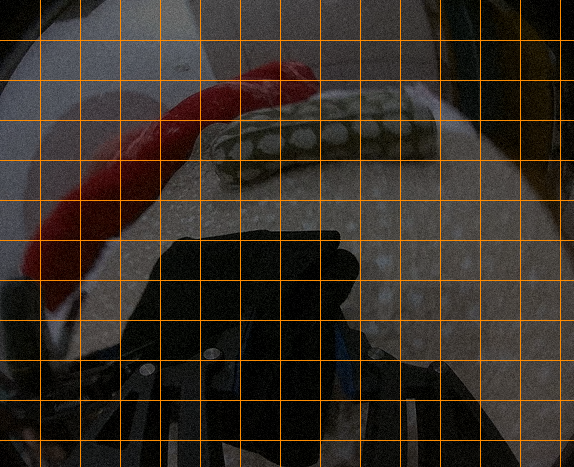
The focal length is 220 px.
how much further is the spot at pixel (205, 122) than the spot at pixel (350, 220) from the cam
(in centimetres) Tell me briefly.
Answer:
About 27.1 cm further away.
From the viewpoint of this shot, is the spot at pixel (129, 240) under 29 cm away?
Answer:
No
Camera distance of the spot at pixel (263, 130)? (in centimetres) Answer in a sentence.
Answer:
That's 31.2 cm.
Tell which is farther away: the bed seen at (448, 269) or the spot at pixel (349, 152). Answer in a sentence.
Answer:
The farther one is the spot at pixel (349, 152).
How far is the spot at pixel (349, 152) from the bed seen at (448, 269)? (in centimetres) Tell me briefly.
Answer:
Best guess: 24.1 cm.
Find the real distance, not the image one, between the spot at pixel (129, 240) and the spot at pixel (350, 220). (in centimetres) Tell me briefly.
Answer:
Just about 42.5 cm.
